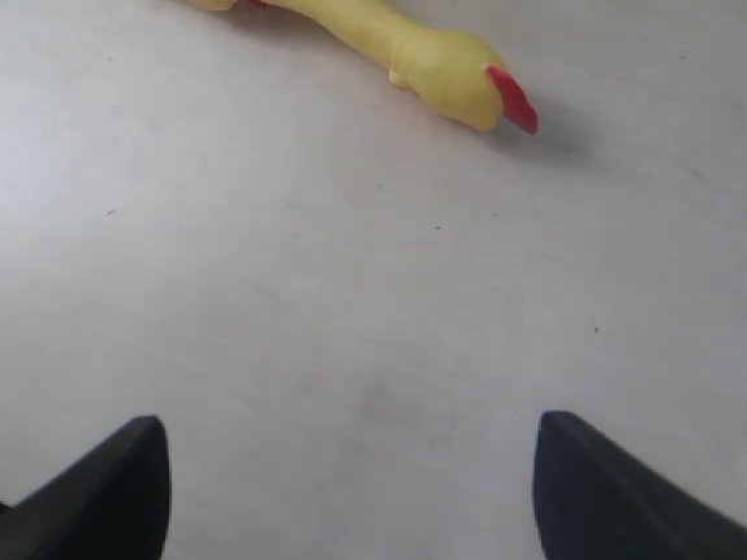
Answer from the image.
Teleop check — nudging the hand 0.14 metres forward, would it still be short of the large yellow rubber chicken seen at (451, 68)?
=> Yes
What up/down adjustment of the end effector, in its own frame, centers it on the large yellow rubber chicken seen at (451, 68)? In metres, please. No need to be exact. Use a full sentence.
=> In the tool frame, the vertical correction needed to align with the large yellow rubber chicken seen at (451, 68) is 0.06 metres up.
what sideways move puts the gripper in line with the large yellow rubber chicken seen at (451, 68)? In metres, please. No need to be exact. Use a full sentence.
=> Laterally, the large yellow rubber chicken seen at (451, 68) lies away from the gripper tips by 0.05 metres to the right.
